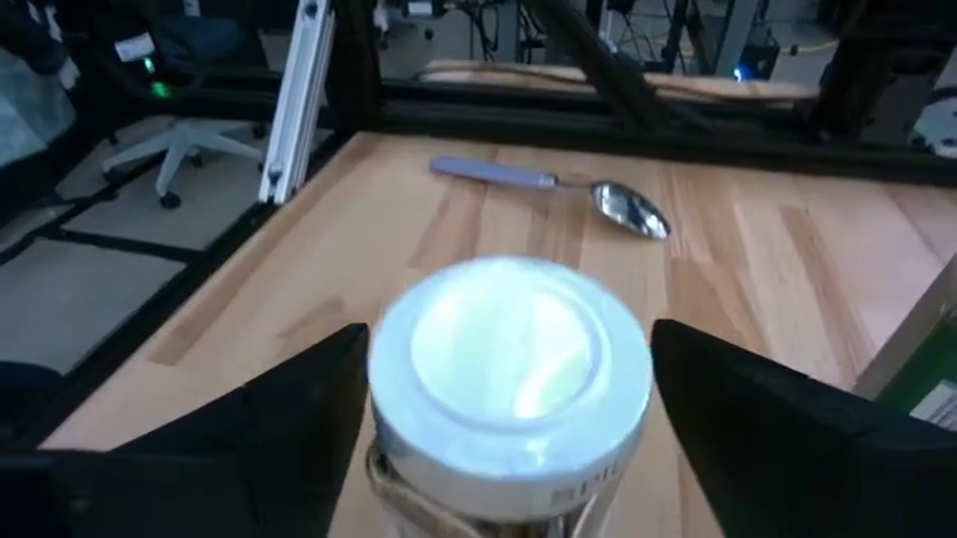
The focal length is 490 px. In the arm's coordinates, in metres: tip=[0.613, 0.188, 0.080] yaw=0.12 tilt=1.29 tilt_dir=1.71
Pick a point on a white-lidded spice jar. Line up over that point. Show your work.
White-lidded spice jar: at (509, 380)
Spot straight below the gripper: (523, 349)
Offset right in the picture: about -0.004 m
Offset up in the picture: about -0.027 m
Picture right, in the arm's axes = (cos(yaw), sin(yaw)) = (cos(0.12), sin(0.12)) = (0.993, 0.120)
Picture up, in the arm's axes = (-sin(yaw), cos(yaw)) = (-0.120, 0.993)
Move = offset right * picture right + offset up * picture up = -0.004 * (0.993, 0.120) + (-0.027) * (-0.120, 0.993) = (-0.001, -0.027) m
Target = tip + move = (0.613, 0.188) + (-0.001, -0.027) = (0.612, 0.161) m
Length of the move = sqrt((-0.001)^2 + (-0.027)^2) = 0.027 m
Lined up before moving (within 0.02 m)? 0.027 >= 0.02, so no
